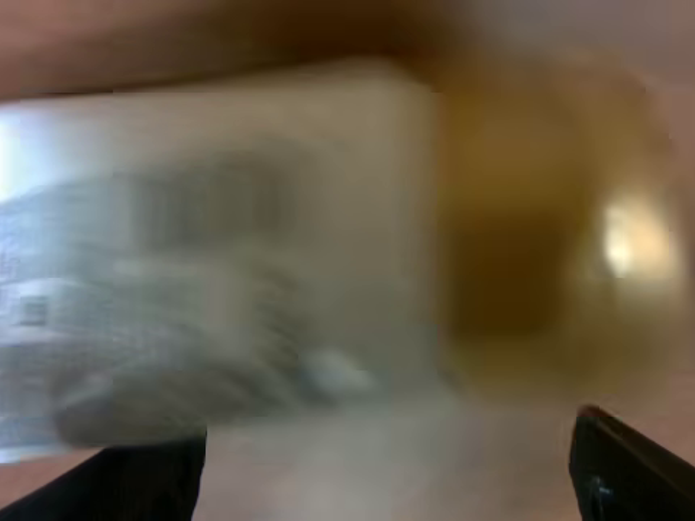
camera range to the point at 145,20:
8.9 centimetres
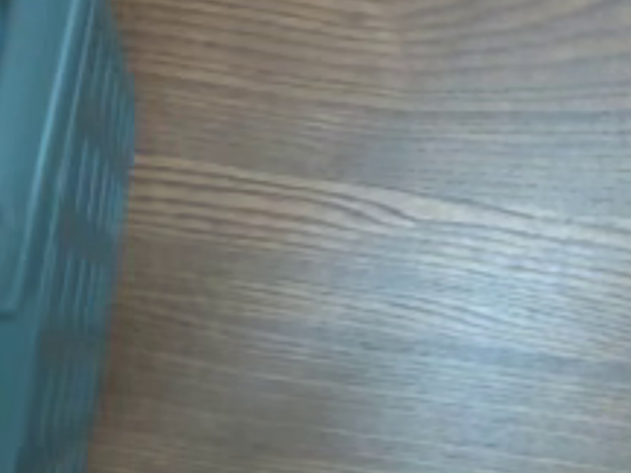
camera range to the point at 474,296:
46.7 centimetres
